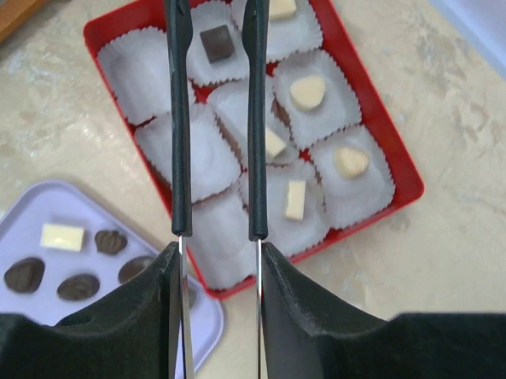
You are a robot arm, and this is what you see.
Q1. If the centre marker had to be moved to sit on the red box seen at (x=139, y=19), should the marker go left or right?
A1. left

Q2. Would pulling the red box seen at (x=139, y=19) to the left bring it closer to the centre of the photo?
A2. no

